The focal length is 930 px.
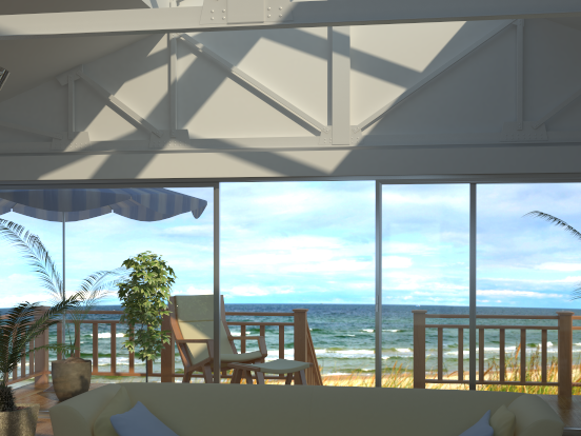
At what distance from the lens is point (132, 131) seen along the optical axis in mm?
7744

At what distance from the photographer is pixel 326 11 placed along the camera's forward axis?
3489 millimetres

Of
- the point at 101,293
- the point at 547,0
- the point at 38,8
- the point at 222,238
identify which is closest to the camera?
the point at 547,0

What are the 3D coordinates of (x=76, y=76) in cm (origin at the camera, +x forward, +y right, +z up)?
(777, -178, 117)

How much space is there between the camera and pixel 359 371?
45.7 ft

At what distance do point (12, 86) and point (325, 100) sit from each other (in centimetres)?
257

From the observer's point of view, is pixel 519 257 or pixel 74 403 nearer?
pixel 74 403

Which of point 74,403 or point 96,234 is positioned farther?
point 96,234

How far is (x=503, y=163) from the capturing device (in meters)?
7.21

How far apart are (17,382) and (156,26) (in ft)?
16.7

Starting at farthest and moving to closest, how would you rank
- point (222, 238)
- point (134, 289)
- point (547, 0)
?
point (222, 238) > point (134, 289) > point (547, 0)

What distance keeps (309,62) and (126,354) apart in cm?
282

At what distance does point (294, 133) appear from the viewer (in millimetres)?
7547

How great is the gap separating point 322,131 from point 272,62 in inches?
27.8

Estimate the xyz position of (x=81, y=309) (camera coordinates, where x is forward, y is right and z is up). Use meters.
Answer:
(7.78, -1.76, -0.76)

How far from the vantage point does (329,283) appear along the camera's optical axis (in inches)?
552

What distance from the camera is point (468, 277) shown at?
7.28 metres

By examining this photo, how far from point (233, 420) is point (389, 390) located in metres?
0.86

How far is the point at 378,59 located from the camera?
7474 millimetres

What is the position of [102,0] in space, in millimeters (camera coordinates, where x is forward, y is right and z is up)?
(6650, -1330, 1535)

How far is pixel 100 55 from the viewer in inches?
305

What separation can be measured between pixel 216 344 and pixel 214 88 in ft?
6.85
